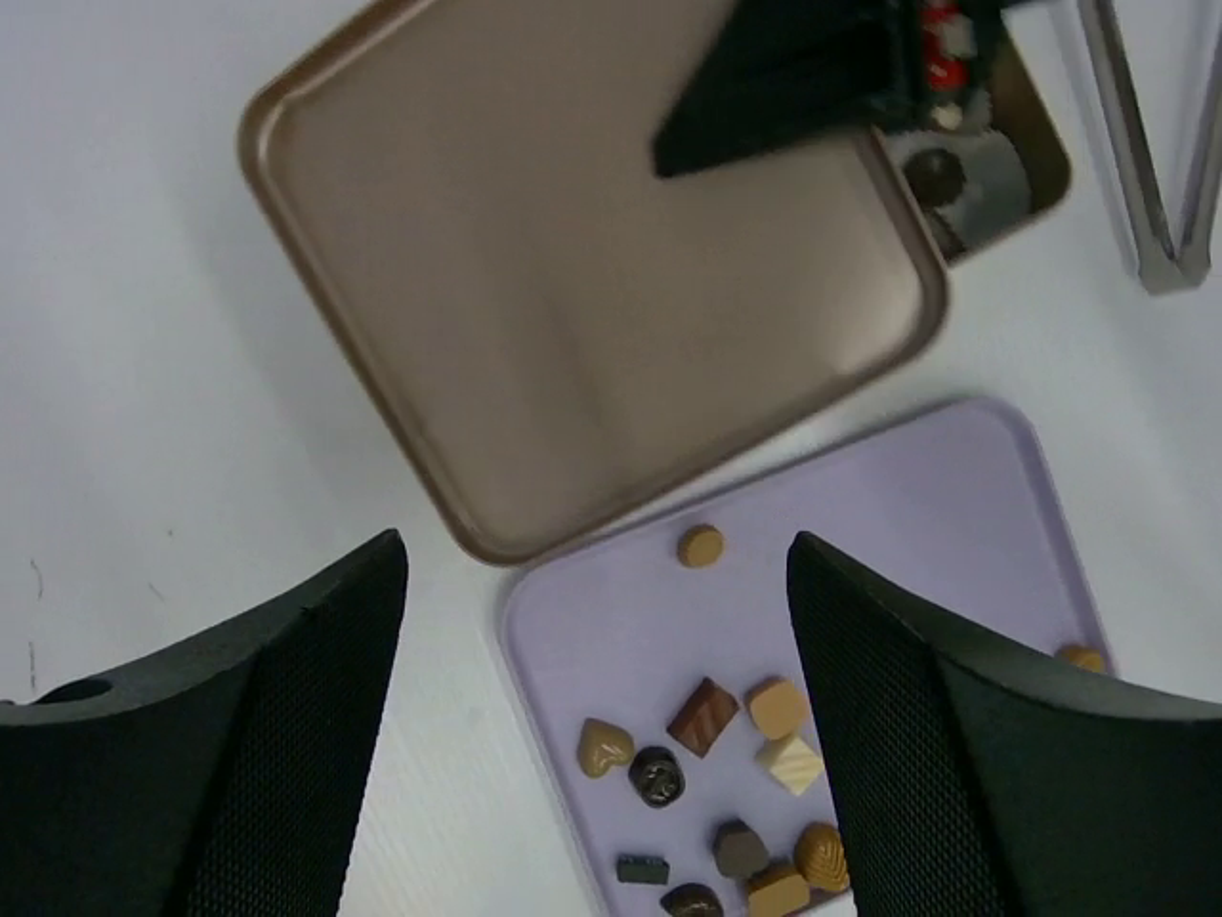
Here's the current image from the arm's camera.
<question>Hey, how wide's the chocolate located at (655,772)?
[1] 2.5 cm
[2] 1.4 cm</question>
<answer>1</answer>
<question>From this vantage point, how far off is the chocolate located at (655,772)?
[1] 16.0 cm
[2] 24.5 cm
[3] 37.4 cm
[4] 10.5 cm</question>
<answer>3</answer>
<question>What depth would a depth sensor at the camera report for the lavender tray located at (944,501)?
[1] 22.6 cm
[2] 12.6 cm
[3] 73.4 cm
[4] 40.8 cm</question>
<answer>4</answer>
